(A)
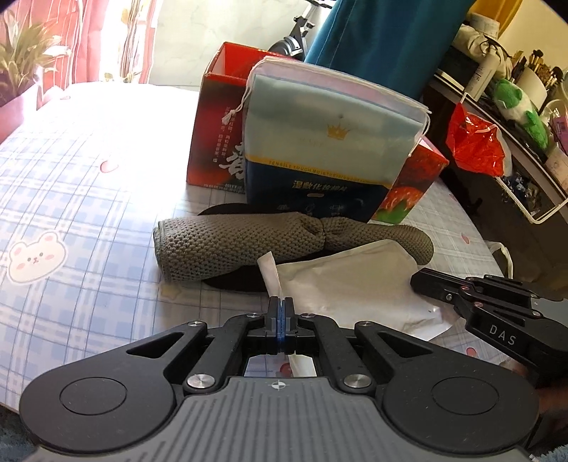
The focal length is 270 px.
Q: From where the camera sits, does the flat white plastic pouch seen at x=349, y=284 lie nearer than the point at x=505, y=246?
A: yes
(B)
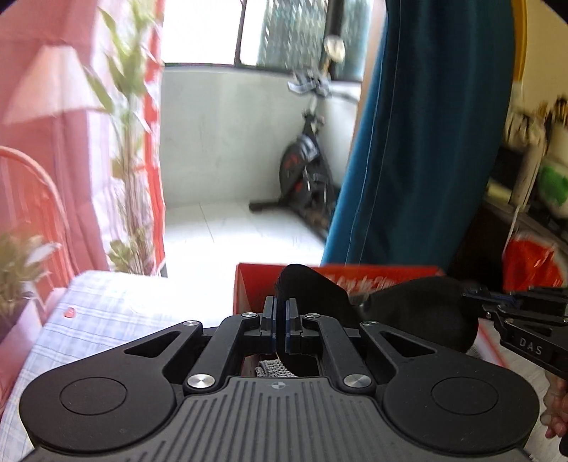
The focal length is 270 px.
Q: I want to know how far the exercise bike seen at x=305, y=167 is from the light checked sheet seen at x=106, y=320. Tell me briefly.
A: Estimated: 136.6cm.
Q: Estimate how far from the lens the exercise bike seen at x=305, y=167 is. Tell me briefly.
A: It's 152.0cm away.
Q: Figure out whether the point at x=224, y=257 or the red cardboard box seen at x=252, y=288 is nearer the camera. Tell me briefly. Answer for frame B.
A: Pretty sure it's the red cardboard box seen at x=252, y=288.
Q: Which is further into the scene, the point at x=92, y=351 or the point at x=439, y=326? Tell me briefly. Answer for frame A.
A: The point at x=439, y=326 sits farther back.
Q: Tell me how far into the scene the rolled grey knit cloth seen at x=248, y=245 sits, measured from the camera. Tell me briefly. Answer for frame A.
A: Estimated at 20.4cm.
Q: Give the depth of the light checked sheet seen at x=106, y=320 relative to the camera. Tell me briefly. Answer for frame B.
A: Close to 34.6cm.
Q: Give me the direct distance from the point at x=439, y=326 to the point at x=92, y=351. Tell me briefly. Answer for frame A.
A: About 27.3cm.
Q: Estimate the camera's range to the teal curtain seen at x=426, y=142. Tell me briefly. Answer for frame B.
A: I'd say 38.0cm.
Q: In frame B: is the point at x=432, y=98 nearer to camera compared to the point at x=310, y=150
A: yes
